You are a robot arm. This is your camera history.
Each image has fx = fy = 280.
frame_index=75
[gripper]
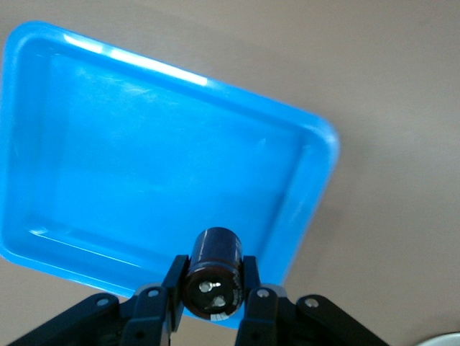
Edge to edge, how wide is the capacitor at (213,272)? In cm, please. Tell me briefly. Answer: The capacitor at (213,272) has a width of 2.7 cm.
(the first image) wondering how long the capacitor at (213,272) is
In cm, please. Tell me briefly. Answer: The longest visible dimension of the capacitor at (213,272) is 5.0 cm.
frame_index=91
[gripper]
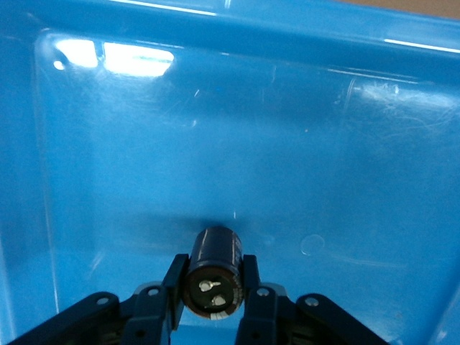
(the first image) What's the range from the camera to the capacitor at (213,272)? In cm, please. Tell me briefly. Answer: The range from the camera to the capacitor at (213,272) is 12.4 cm.
